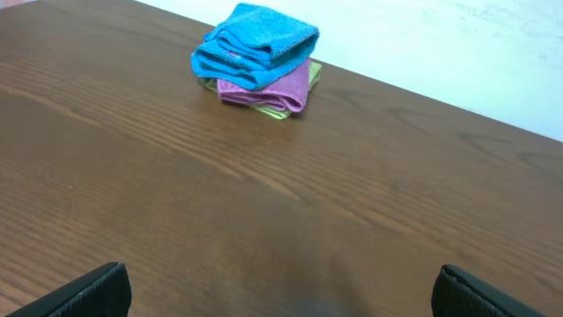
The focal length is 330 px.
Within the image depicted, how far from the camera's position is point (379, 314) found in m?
0.253

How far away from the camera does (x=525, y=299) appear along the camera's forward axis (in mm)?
294

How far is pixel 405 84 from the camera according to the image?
24.18 inches

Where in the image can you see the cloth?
(254, 43)

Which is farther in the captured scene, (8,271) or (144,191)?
(144,191)

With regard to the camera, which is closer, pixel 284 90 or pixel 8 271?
pixel 8 271

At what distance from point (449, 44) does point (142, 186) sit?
531 millimetres

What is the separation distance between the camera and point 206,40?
0.437m

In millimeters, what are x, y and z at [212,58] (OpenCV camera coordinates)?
(-84, -121, 404)

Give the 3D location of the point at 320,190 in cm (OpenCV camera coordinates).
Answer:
(4.1, 3.3, 34.6)

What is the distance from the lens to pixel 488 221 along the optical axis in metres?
0.364

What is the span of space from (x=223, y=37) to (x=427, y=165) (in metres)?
0.301

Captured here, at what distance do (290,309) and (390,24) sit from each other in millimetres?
506

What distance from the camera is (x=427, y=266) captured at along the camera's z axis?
29.9cm

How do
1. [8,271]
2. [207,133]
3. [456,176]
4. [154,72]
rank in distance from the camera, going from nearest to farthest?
[8,271] → [207,133] → [456,176] → [154,72]

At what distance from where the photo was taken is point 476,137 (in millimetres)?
512

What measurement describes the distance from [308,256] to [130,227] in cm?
14.9

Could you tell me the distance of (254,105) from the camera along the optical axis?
434 mm
